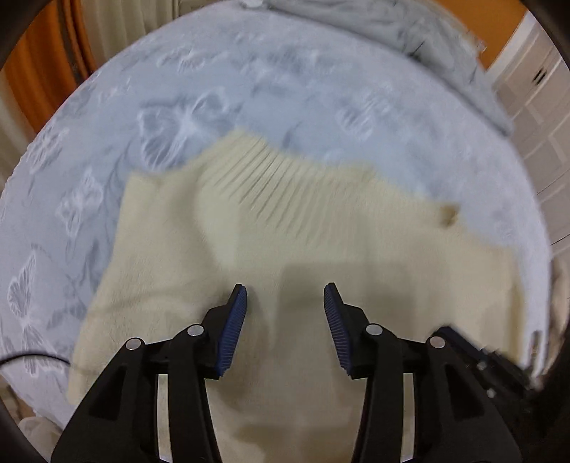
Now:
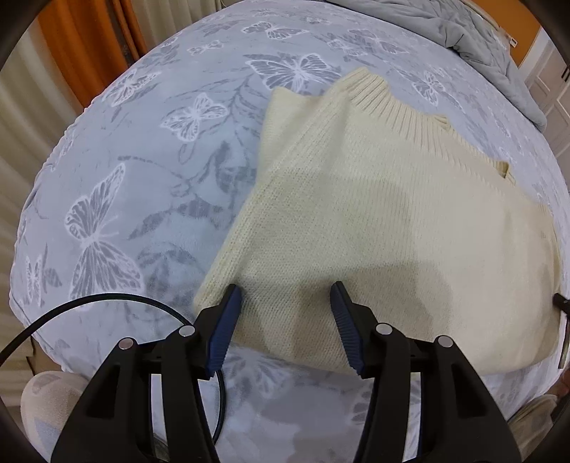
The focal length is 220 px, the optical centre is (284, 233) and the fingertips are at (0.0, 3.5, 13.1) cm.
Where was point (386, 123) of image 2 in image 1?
[252, 205]
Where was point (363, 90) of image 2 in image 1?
[227, 163]
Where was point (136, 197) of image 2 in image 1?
[45, 292]
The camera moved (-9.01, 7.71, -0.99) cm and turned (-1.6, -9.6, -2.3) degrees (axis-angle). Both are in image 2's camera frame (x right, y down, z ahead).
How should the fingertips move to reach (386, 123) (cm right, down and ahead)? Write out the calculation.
In image 1: (252, 205)
Lens distortion: too large to triangulate
Depth: about 17.0 cm
Right of the camera: about 9.5 cm
Down from the camera: about -10.2 cm
Offset = (right, down, depth) - fingertips = (9.5, -10.2, 17.0) - (0.0, 3.5, 13.1) = (9.5, -13.7, 3.9) cm
Is that point where the fingertips would close? no
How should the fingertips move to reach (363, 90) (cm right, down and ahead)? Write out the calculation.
In image 1: (227, 163)
Lens distortion: too large to triangulate
Depth: about 17.3 cm
Right of the camera: about 7.8 cm
Down from the camera: about -14.1 cm
Offset = (right, down, depth) - fingertips = (7.8, -14.1, 17.3) - (0.0, 3.5, 13.1) = (7.8, -17.6, 4.2) cm
Is that point where the fingertips would close? no
